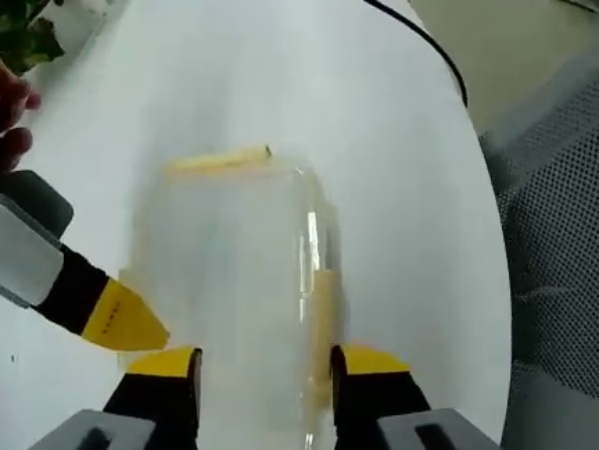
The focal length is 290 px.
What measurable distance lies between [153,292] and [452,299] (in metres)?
0.232

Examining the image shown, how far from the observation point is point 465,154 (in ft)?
0.628

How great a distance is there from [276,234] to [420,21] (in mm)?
256

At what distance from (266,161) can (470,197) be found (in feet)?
0.517

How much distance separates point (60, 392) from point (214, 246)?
29.8 cm

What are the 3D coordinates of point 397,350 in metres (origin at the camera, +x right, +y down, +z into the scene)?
(0.065, 0.083, 0.175)

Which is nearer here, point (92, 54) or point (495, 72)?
point (92, 54)

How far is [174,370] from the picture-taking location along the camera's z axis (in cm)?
8.7

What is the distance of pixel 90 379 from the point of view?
22.0 centimetres

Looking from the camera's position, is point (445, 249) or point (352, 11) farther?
point (352, 11)

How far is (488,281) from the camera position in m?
0.170

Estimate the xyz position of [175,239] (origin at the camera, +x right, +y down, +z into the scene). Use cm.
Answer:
(-10.3, 1.3, 23.0)

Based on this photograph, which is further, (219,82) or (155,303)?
(219,82)

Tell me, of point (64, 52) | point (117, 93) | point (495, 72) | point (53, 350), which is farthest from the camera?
point (495, 72)

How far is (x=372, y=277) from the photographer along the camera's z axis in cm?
19.0

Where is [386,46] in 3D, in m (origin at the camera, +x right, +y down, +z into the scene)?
(0.083, -0.162, 0.227)

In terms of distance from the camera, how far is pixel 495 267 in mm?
170

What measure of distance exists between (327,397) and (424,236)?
0.128 meters

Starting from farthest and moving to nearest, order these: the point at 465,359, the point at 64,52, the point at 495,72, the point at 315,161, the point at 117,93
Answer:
1. the point at 495,72
2. the point at 64,52
3. the point at 117,93
4. the point at 315,161
5. the point at 465,359

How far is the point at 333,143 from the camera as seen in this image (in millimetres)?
217

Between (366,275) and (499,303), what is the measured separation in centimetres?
10.1

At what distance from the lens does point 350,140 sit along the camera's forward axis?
0.704 feet

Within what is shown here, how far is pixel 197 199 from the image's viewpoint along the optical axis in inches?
9.21
